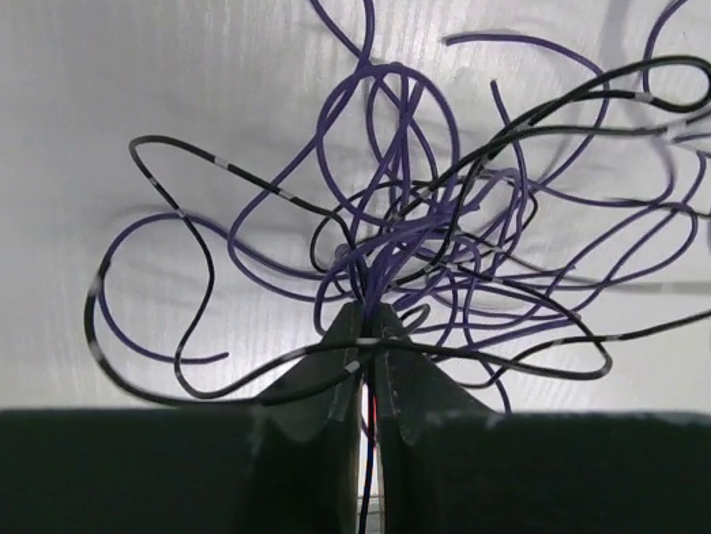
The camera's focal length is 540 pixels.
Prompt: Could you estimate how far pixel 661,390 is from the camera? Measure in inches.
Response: roughly 10.2 in

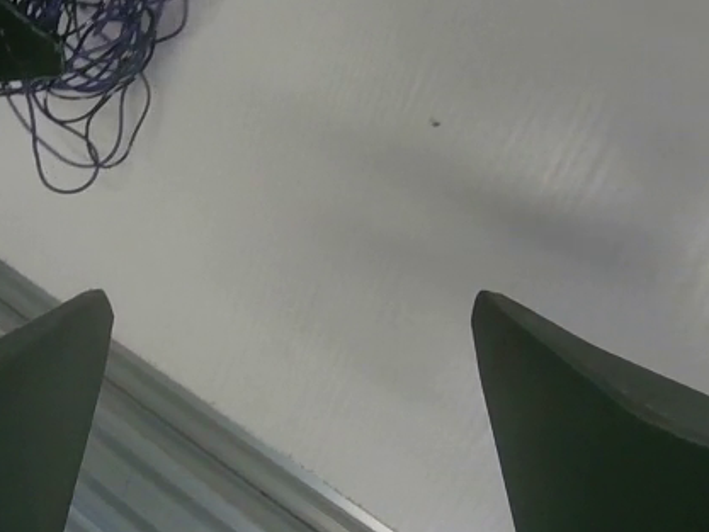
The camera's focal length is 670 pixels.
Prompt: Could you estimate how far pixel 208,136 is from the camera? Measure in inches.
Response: roughly 11.6 in

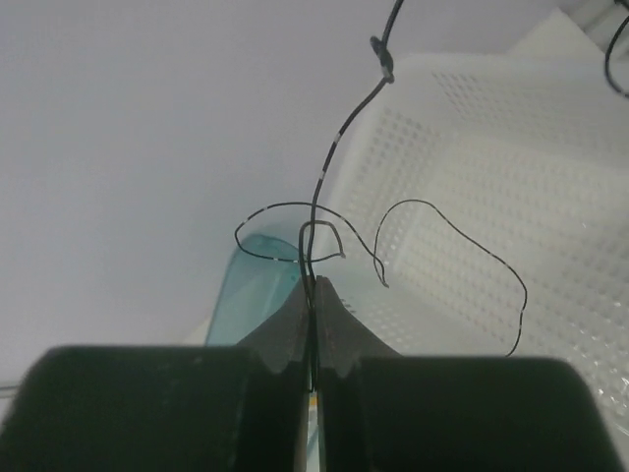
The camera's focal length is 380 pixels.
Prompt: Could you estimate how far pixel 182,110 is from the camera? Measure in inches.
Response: roughly 14.3 in

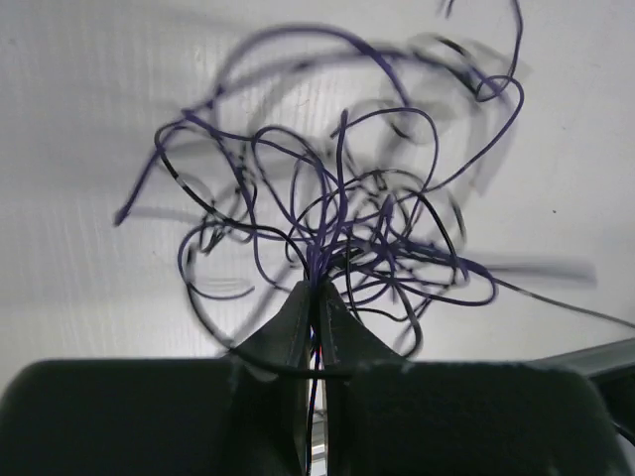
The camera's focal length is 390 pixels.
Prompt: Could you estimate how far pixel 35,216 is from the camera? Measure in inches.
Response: roughly 6.8 in

